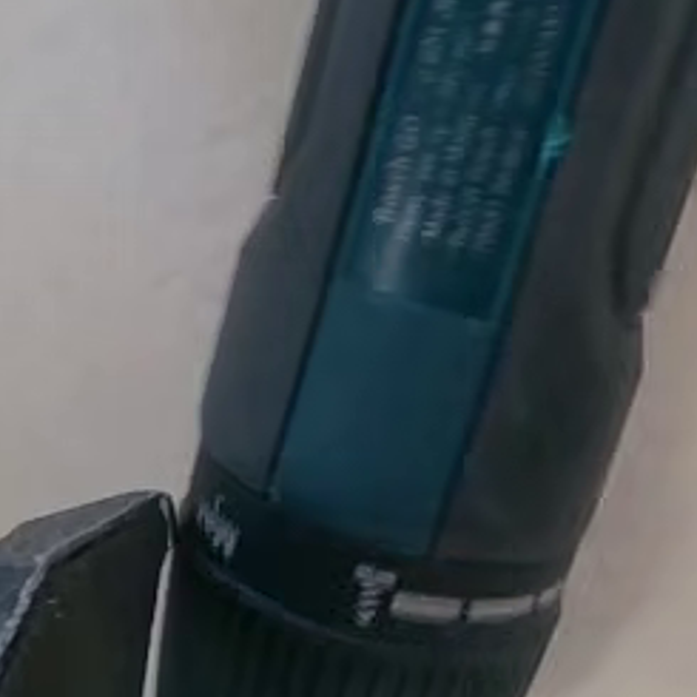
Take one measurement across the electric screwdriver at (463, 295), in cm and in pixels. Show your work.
Physical size: about 3.3 cm
Edge pixels: (255, 230), (638, 350)
Size in the image = sqrt((638 - 255)^2 + (350 - 230)^2) = 401 px
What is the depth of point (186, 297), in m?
0.118
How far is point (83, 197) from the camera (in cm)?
11.8
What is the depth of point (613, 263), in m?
0.085
